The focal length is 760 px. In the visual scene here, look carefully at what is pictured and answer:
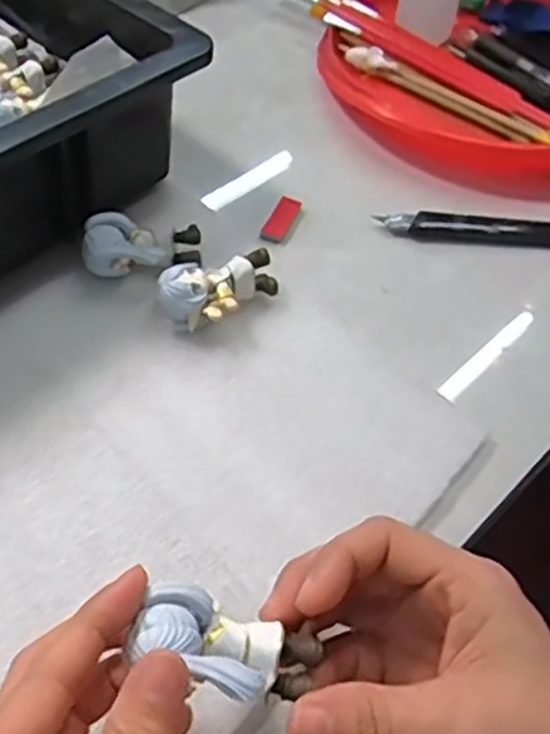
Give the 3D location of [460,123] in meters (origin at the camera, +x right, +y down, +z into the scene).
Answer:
(0.124, -0.163, 0.510)

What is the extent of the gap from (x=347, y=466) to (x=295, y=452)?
25 millimetres

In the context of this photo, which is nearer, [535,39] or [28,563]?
[28,563]

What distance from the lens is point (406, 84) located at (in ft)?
1.762

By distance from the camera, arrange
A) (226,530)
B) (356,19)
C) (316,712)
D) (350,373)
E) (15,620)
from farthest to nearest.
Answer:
(356,19) > (350,373) > (226,530) > (15,620) > (316,712)

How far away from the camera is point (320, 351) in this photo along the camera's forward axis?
1.300ft

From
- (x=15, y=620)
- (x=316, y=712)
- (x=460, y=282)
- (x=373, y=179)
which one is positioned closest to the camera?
(x=316, y=712)

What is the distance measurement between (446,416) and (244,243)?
0.491 ft

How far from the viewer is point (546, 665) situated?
0.823 ft

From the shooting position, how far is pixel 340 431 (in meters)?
0.370

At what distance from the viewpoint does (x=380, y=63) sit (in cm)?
53.2

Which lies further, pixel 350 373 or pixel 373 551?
pixel 350 373

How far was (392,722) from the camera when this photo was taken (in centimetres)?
24.3

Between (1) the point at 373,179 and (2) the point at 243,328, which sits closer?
(2) the point at 243,328

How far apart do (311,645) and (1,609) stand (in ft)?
0.424

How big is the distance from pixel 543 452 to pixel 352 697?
0.613ft

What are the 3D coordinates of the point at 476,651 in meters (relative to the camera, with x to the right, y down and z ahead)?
(0.064, 0.090, 0.255)

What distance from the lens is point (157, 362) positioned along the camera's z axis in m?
0.379

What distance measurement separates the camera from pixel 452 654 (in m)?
0.258

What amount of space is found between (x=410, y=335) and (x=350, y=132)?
0.582ft

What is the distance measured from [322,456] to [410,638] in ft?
0.320

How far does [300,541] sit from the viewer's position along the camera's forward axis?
1.094 ft

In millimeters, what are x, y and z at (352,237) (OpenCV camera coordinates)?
(46, -77, 454)
